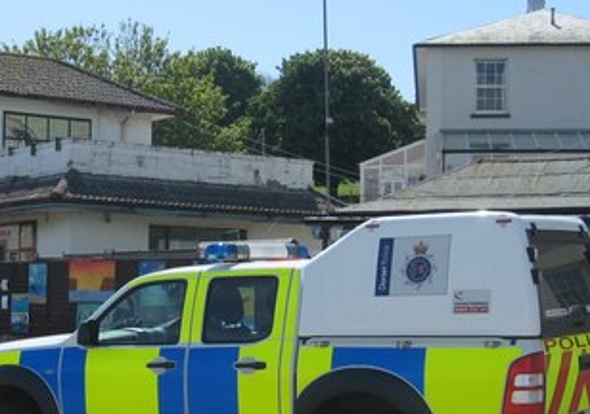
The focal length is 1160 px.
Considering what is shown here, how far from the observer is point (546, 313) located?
782 centimetres

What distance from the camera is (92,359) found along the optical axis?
938cm

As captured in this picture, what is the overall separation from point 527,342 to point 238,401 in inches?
88.4

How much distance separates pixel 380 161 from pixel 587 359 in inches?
1466

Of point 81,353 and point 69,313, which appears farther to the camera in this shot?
point 69,313

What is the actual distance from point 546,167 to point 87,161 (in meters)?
11.5

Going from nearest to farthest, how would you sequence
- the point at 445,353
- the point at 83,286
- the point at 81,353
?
the point at 445,353 → the point at 81,353 → the point at 83,286

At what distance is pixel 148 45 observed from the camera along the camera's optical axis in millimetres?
61646

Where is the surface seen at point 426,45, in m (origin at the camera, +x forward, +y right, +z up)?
(38.23, 4.16, 5.16)

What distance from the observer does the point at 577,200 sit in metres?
23.2

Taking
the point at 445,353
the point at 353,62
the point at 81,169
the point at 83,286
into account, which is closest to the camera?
the point at 445,353

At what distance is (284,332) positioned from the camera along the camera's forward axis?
850 cm

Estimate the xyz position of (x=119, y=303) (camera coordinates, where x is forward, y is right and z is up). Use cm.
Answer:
(945, -144, -79)

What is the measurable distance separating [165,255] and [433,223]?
15826mm

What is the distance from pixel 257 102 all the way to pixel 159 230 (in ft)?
145

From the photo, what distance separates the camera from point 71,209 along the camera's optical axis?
27984mm

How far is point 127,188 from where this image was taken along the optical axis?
97.5 ft

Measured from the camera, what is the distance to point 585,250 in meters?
8.91

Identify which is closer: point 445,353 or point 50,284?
point 445,353

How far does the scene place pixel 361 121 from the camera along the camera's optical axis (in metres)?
70.7

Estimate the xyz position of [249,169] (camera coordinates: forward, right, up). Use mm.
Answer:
(33107, -1287, 1056)

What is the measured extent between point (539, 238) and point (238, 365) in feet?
7.71

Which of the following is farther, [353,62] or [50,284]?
[353,62]
